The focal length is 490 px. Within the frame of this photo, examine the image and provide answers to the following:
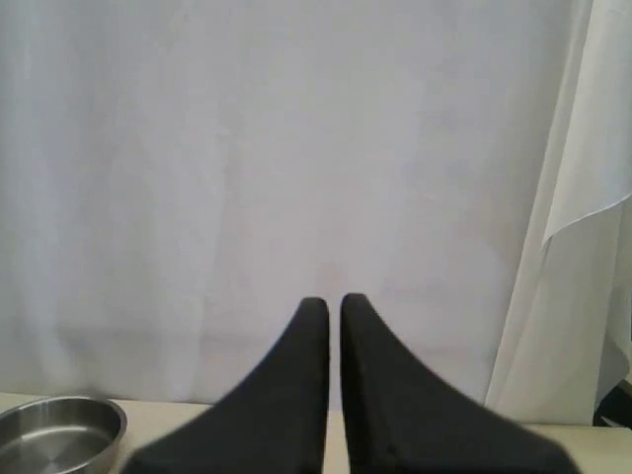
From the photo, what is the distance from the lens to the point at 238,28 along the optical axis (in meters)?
0.70

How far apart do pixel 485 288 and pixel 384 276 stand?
16.0cm

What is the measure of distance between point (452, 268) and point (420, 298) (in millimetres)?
70

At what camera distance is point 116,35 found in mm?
701

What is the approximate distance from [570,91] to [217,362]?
0.67m

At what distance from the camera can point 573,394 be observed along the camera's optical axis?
79.2 centimetres

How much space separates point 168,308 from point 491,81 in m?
0.60

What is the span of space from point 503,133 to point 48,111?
0.67 m

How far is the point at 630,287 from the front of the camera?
2.596 feet

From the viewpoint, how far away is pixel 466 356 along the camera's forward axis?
78.7cm

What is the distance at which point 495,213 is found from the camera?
750mm

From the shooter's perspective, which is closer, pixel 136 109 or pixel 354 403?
pixel 354 403

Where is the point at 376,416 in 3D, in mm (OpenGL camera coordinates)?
(8, -27, -65)

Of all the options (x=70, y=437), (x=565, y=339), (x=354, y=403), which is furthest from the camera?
(x=565, y=339)

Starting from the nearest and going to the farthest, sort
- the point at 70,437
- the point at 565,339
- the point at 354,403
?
the point at 354,403
the point at 70,437
the point at 565,339

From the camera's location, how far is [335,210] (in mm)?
747

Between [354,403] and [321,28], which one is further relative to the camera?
[321,28]

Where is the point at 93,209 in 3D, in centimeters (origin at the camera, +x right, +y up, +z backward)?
(-33.7, 1.1, -74.5)

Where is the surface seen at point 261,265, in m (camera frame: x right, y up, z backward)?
(-0.085, -0.075, -0.760)

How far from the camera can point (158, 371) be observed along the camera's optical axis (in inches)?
31.00

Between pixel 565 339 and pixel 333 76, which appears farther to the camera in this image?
pixel 565 339

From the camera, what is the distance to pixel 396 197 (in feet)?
2.44

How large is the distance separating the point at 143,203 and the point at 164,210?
33mm
